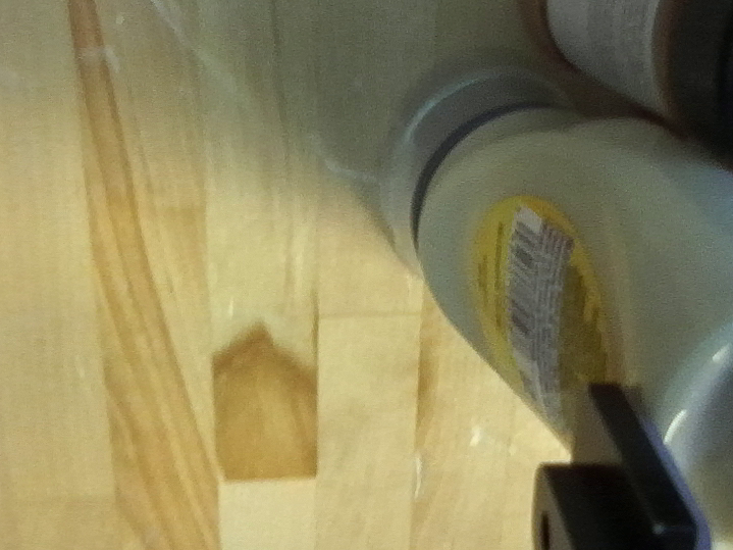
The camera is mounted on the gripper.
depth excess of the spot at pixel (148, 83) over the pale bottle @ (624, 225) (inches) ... 3.4
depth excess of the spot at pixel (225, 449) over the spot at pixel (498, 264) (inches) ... 3.8
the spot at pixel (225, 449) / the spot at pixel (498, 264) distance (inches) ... 5.0
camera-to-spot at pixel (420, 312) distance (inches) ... 11.3
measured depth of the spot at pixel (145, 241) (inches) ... 10.5
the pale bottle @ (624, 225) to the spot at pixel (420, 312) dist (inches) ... 4.9
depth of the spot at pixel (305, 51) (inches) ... 10.1
